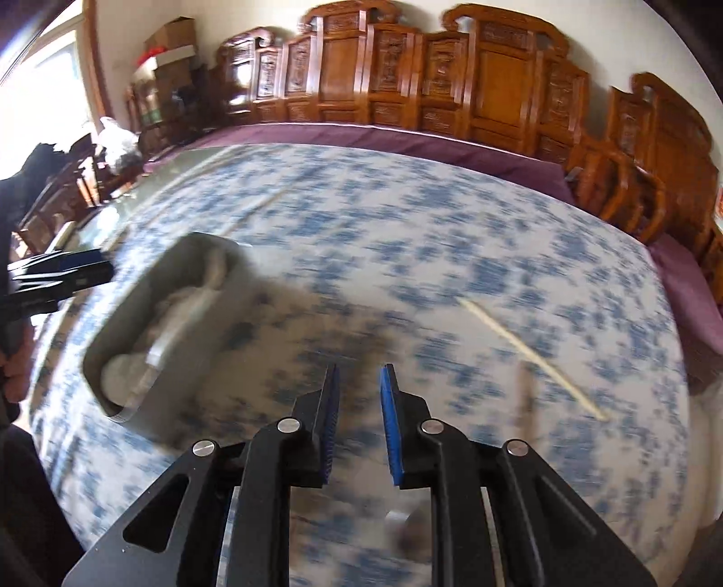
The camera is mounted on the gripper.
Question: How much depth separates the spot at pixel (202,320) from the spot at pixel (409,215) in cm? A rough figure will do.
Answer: Around 15 cm.

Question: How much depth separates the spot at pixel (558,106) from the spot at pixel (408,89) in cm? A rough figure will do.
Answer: Around 24 cm.

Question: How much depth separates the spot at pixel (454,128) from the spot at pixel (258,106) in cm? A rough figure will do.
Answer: Around 30 cm.

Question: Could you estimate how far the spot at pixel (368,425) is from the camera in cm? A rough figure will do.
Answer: Around 19 cm.

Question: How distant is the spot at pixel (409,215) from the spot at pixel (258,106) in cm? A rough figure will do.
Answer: Around 145 cm.

